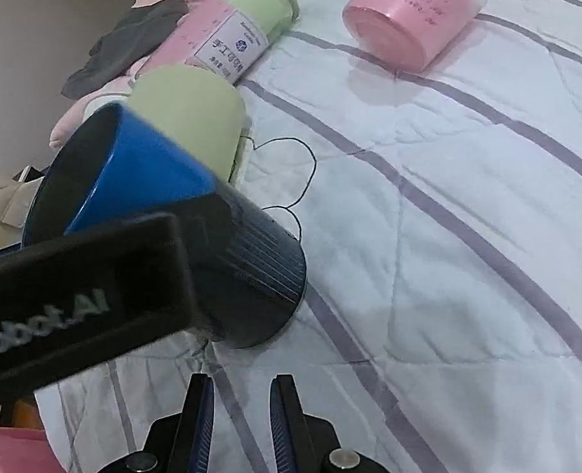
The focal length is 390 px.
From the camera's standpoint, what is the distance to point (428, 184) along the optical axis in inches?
6.52

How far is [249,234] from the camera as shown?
0.478ft

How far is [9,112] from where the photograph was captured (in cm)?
204.8

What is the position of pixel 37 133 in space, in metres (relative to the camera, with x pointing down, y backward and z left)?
(-0.779, -2.245, 1.703)

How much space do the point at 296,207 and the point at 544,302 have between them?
12.5 centimetres

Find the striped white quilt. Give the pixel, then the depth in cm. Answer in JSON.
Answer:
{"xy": [470, 210], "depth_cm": 14.9}

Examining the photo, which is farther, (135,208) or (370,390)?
(370,390)

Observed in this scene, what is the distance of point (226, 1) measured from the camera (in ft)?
0.841

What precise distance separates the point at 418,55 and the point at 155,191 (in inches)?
6.12

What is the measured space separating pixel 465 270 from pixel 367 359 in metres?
0.051

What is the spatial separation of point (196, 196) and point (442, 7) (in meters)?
0.164

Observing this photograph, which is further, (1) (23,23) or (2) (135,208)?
(1) (23,23)

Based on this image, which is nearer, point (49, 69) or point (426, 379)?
point (426, 379)

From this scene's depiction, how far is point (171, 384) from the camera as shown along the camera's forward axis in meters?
0.185

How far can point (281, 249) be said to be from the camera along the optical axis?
163mm

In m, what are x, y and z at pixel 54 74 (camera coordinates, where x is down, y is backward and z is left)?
(-1.274, -2.355, 1.681)

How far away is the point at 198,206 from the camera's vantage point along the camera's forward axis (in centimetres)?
10.9

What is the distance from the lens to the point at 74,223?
0.094 metres
